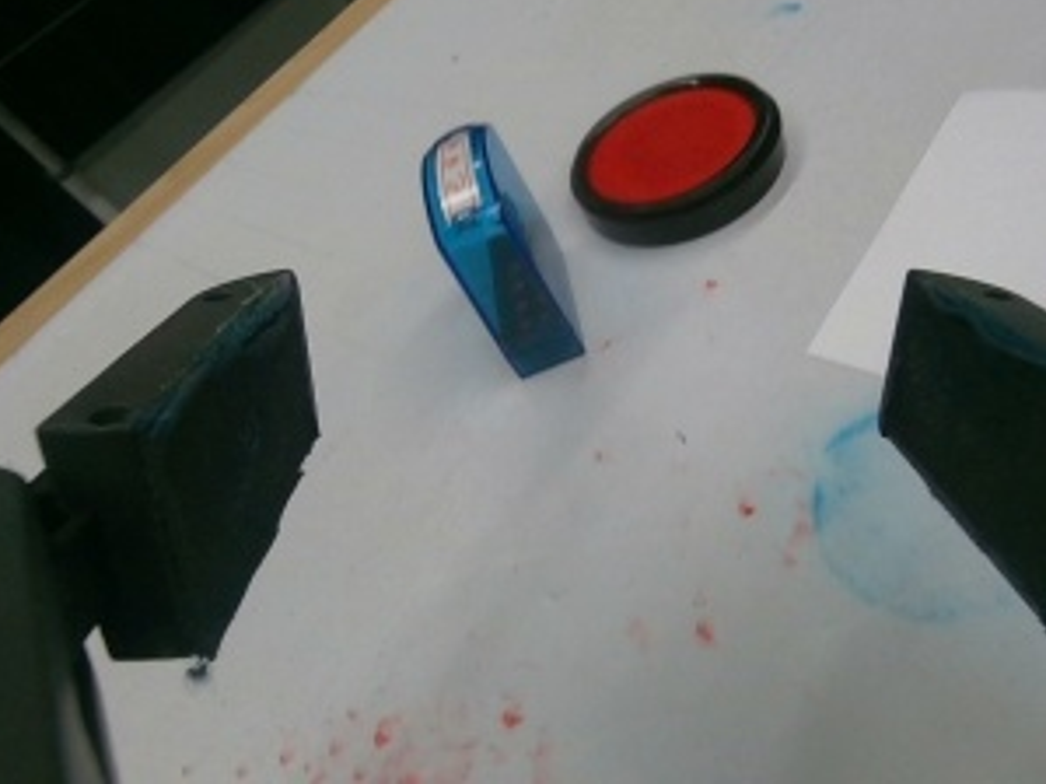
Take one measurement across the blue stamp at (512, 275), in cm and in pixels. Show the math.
Actual size ≈ 6.9 cm
Edges: (441, 141), (559, 363)
Apparent size = sqrt((559 - 441)^2 + (363 - 141)^2) = 251 px
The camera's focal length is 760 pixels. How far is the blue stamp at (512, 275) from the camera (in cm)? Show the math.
Distance from the camera = focal length * actual size / apparent size = 760 * 6.9 / 251 = 20.9 cm
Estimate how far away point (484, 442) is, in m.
0.21
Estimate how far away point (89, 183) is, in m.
1.47
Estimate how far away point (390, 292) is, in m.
0.28
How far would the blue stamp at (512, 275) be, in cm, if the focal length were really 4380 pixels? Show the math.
Distance from the camera = focal length * actual size / apparent size = 4380 * 6.9 / 251 = 120.4 cm
